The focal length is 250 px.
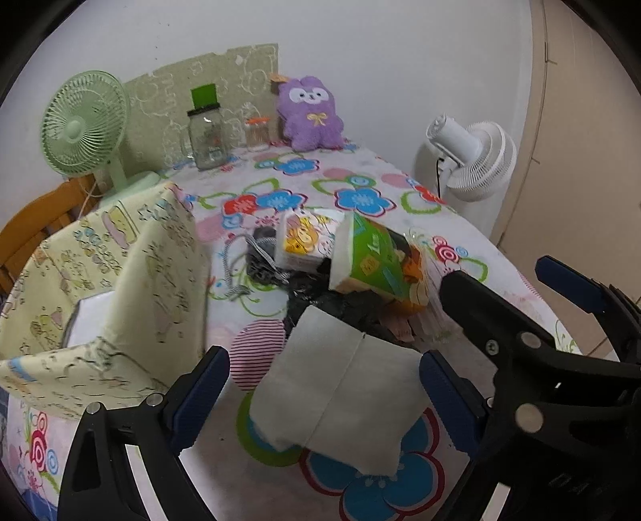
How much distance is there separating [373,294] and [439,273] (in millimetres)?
107

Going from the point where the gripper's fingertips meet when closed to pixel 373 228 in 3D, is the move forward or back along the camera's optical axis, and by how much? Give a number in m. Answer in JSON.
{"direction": "forward", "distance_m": 0.030}

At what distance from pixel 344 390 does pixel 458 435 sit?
58mm

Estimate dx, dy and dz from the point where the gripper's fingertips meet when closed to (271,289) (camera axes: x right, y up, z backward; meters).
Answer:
(-0.043, 0.027, -0.077)

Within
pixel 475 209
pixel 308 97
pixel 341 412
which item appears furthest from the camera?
pixel 475 209

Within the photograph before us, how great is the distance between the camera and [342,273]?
14.6 centimetres

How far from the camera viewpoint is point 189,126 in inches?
14.52

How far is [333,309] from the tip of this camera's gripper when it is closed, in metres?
0.023

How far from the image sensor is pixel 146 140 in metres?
0.432

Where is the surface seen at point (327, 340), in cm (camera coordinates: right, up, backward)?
(0.2, -3.0, -11.9)

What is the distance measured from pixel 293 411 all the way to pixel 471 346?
0.142 meters

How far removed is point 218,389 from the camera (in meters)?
0.093

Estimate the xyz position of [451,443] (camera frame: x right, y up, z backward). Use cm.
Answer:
(8.0, -10.2, -11.4)

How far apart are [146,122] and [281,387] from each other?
67.9 centimetres

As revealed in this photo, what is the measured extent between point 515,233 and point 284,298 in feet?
4.072

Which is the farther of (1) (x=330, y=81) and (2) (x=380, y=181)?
(1) (x=330, y=81)

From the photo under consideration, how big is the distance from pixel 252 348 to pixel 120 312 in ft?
0.347

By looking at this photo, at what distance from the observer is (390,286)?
14.9cm

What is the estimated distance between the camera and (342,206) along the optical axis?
0.990 ft

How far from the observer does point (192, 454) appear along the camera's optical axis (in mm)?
111

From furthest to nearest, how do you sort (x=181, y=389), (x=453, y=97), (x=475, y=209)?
(x=475, y=209) > (x=453, y=97) > (x=181, y=389)

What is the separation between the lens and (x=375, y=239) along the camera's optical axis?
15.6 centimetres

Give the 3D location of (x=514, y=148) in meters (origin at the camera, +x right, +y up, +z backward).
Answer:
(0.540, 0.372, -0.461)

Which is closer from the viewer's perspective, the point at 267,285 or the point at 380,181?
the point at 267,285

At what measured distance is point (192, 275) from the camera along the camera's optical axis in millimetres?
166

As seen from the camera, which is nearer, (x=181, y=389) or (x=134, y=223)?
(x=181, y=389)

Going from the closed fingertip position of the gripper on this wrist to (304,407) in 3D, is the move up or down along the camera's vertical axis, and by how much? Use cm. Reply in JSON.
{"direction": "down", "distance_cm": 2.6}
